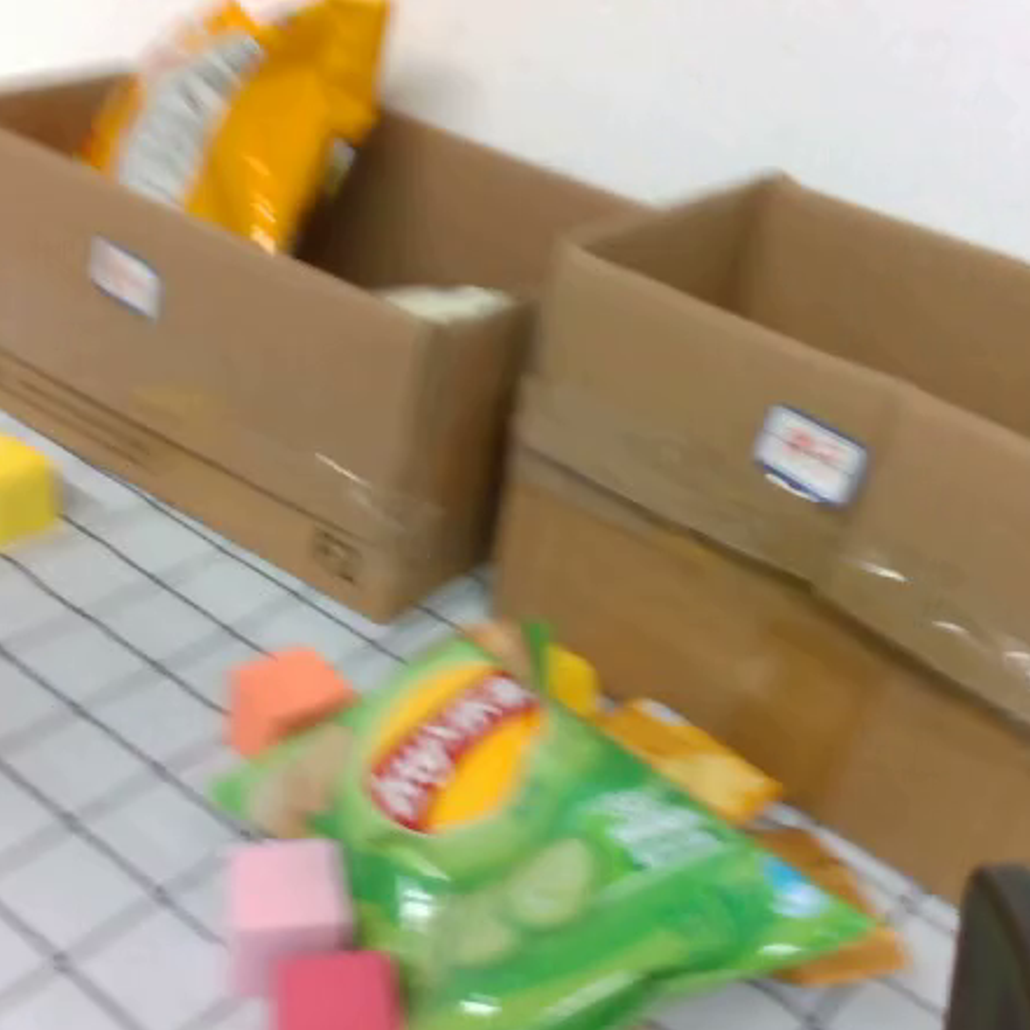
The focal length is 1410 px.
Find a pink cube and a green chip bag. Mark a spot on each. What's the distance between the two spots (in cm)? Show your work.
Pink cube: at (293, 907), depth ≈ 44.6 cm
Green chip bag: at (545, 886), depth ≈ 41.5 cm
Difference in the image plane ≈ 7.9 cm
Depth difference = 44.6 - 41.5 = 3.1 cm
Total distance = sqrt(difference in the image plane^2 + depth difference^2) = sqrt(7.9^2 + 3.1^2) = 8.5 cm
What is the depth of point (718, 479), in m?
0.51
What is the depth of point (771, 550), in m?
0.51
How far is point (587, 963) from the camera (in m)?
0.40
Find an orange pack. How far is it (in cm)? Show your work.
Position in the image: (239, 124)
Edges: (171, 42), (353, 150)
Size in pixels = sqrt((353 - 171)^2 + (150 - 42)^2) = 212 px
Physical size ≈ 10.1 cm
Depth = focal length * physical size / size in pixels = 1410 * 10.1 / 212 = 67.2 cm
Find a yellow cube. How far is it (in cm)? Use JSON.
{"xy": [1, 493], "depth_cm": 59.6}
